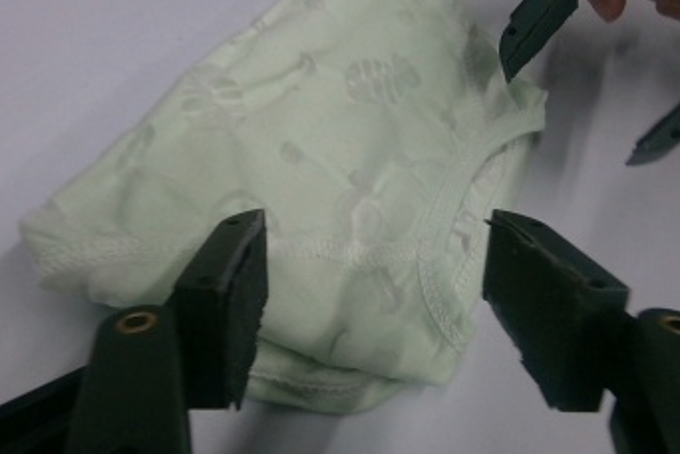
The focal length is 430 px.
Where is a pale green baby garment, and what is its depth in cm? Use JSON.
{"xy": [327, 74], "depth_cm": 15.9}
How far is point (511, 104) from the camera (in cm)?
20.1
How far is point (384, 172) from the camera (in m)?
0.159
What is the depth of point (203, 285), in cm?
6.8
